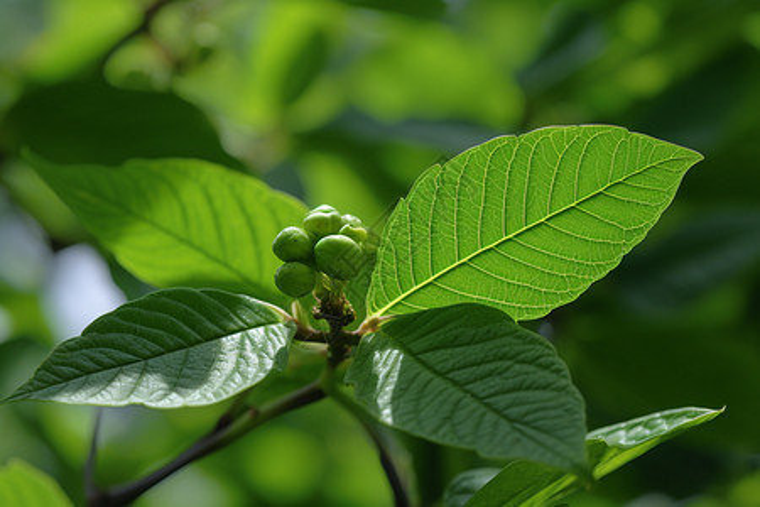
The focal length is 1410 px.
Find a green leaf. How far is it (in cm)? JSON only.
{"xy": [524, 218], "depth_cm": 28.2}
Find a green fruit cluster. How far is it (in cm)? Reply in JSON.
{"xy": [320, 250], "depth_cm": 28.5}
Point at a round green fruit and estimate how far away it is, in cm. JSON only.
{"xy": [338, 257], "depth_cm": 28.5}
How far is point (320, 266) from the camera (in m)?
0.29
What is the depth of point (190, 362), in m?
0.27
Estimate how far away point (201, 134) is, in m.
0.41
